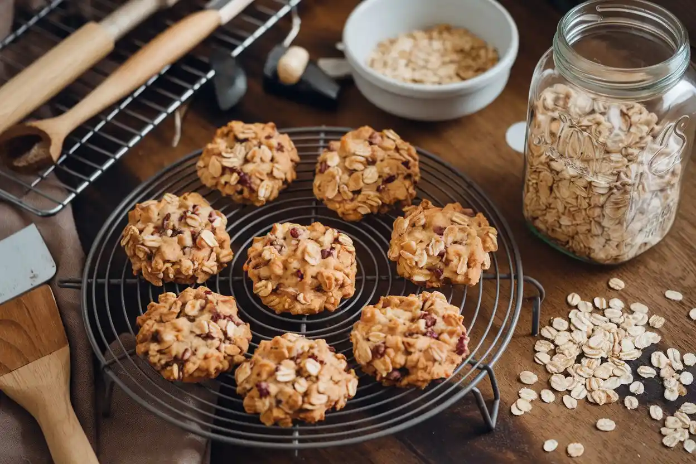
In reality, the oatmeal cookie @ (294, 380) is 2.6 inches wide.
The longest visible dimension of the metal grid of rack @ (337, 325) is 11.1 inches.
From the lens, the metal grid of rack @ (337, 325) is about 27.0 inches away.
